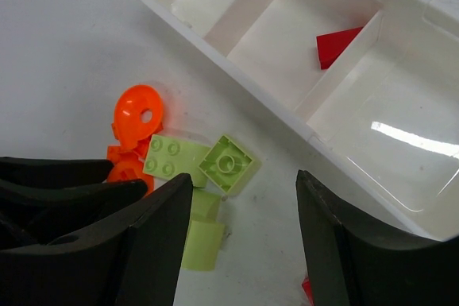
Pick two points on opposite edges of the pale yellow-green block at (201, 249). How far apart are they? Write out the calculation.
True size ≈ 3.3 cm
Opposite edges: (197, 270), (208, 220)
Size in pixels = sqrt((208 - 197)^2 + (270 - 220)^2) = 51 px
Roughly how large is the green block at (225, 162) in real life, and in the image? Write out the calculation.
True size ≈ 3.5 cm
Opposite edges: (210, 149), (247, 181)
Size in pixels = sqrt((247 - 210)^2 + (181 - 149)^2) = 49 px
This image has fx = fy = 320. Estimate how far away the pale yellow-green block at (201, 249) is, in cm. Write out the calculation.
Depth = focal length * true size / size in pixels = 320 * 3.3 / 51 = 20.7 cm
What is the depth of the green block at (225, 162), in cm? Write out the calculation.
Depth = focal length * true size / size in pixels = 320 * 3.5 / 49 = 22.9 cm
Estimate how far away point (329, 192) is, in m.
0.111
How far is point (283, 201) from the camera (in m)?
0.226
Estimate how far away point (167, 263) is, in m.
0.106
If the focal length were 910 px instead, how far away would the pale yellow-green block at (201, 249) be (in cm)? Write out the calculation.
Depth = focal length * true size / size in pixels = 910 * 3.3 / 51 = 58.9 cm
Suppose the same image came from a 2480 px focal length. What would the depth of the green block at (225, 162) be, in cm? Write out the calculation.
Depth = focal length * true size / size in pixels = 2480 * 3.5 / 49 = 177.1 cm
